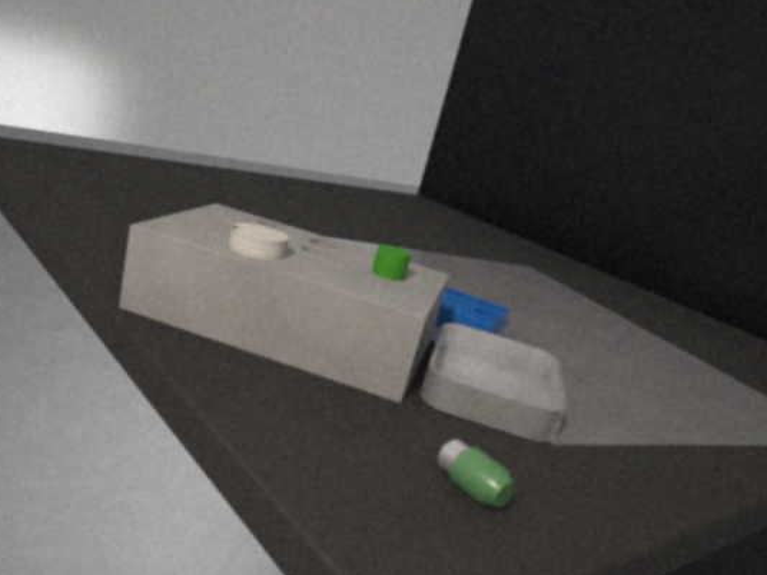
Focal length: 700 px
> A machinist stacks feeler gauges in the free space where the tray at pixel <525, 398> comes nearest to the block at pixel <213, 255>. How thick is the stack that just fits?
approximately 0.3 inches
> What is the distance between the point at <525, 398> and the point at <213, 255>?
approximately 9.3 inches
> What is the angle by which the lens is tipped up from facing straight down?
approximately 75°
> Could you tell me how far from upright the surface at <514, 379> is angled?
approximately 90°
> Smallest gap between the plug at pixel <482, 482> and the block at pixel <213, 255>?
approximately 2.8 inches
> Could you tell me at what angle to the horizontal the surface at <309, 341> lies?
approximately 90°
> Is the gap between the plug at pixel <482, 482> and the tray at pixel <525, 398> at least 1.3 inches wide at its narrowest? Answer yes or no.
yes
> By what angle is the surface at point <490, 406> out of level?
approximately 90°
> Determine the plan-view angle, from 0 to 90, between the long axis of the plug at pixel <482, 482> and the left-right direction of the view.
approximately 49°
